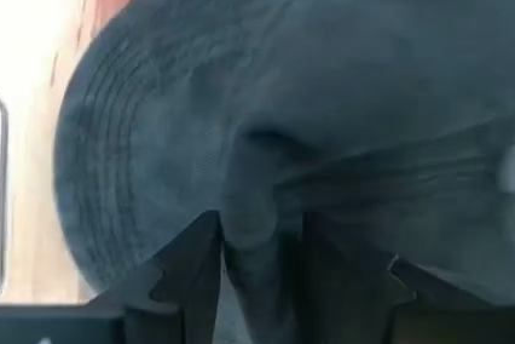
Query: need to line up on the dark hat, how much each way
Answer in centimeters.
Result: 1.1 centimetres right, 4.0 centimetres up
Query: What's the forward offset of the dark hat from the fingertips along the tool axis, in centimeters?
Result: 1.2 centimetres
